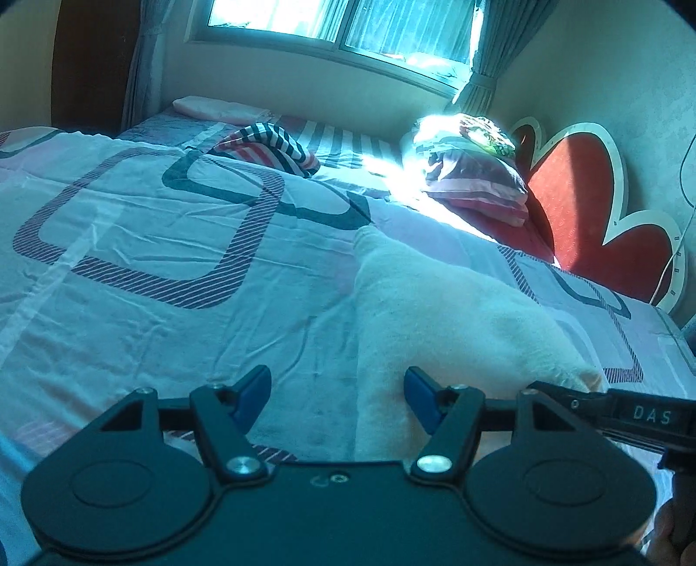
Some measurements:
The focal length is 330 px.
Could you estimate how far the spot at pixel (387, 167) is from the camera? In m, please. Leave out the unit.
1.34
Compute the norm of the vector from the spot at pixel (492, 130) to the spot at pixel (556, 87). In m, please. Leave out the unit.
0.64
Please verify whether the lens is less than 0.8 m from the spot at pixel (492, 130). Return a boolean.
false
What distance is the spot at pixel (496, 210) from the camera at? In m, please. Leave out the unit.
1.20
